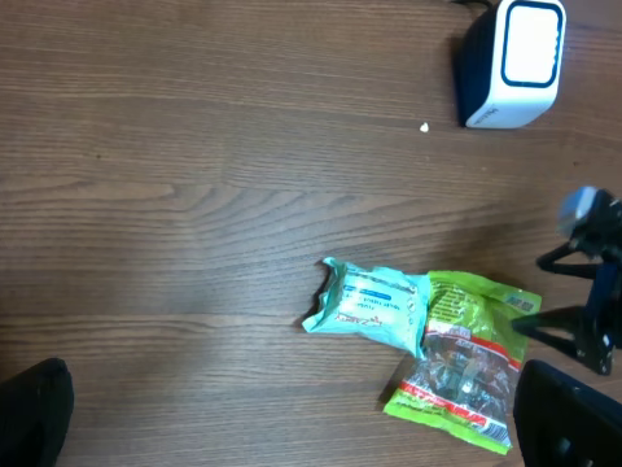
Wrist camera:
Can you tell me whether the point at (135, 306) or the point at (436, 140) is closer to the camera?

point at (135, 306)

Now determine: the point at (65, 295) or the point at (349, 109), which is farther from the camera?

point at (349, 109)

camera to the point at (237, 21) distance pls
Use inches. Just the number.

17.6

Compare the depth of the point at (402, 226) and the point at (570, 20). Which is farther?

point at (570, 20)

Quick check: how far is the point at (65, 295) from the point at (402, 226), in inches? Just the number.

13.4

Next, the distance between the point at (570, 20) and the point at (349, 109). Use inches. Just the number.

14.3

